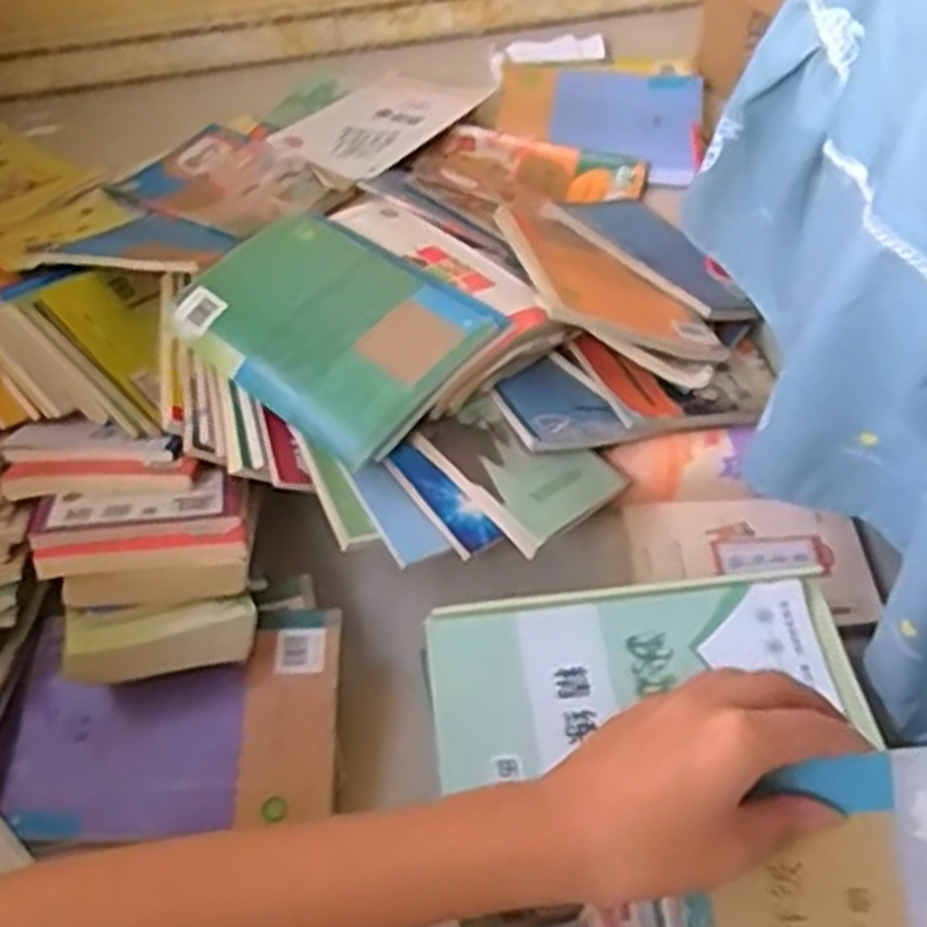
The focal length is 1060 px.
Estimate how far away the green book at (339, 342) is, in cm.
95.0
